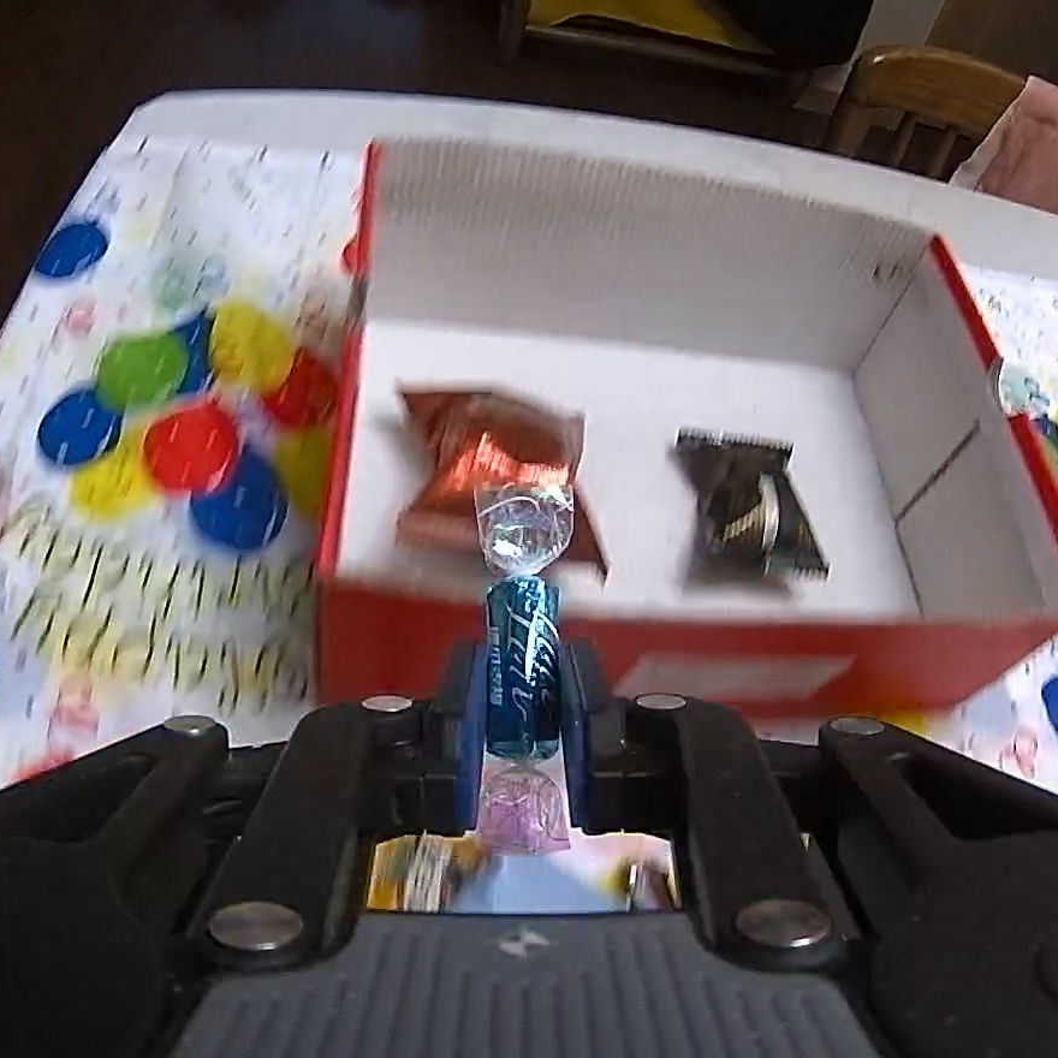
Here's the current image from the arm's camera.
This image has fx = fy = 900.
If the image were rotated 90 degrees clockwise, would the dark packet near (754, 505) be below or above the blue twist-wrapped candy near (522, 667)?
Below.
If this scene were split into depth-ordered layers for compositing, would the layer for the dark packet near (754, 505) sit below the layer for the blue twist-wrapped candy near (522, 667)?
Yes.
Between the blue twist-wrapped candy near (522, 667) and the dark packet near (754, 505), which would min() with key set to pixel x return, the blue twist-wrapped candy near (522, 667) or the dark packet near (754, 505)?
The blue twist-wrapped candy.
Suppose the photo fades out column by column, beginning on the left. Is the red box near (772, 667) gone before the middle of the picture?
No.
Subtracting the camera distance of the blue twist-wrapped candy near (522, 667) from that of the dark packet near (754, 505), is the result negative or positive?
Positive.
